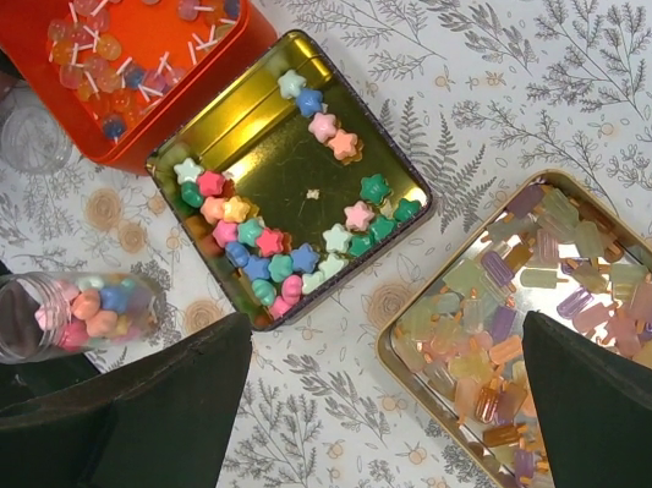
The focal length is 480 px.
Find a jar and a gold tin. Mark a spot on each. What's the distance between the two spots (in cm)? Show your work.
Jar: pixel (58, 314), depth ≈ 35.0 cm
Gold tin: pixel (251, 135), depth ≈ 41.4 cm
Gap across the image ≈ 19.4 cm
Depth gap = 41.4 - 35.0 = 6.4 cm
Distance = sqrt(gap across the image^2 + depth gap^2) = sqrt(19.4^2 + 6.4^2) = 20.4 cm
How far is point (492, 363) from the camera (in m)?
0.37
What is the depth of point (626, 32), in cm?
36.3
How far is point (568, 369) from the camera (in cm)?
11.0
